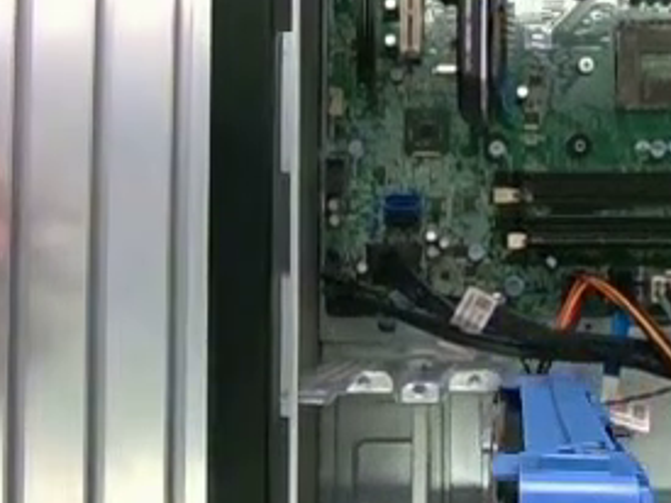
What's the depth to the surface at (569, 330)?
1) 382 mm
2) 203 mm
1
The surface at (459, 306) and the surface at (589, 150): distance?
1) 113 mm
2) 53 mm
1
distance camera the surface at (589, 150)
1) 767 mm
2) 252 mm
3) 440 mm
3
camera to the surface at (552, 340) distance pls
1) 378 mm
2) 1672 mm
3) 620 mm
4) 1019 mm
1
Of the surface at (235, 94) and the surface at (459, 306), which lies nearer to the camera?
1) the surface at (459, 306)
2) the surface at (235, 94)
2
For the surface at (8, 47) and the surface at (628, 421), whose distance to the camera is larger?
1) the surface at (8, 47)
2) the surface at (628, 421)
1
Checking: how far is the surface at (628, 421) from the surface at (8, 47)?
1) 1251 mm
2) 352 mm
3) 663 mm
2
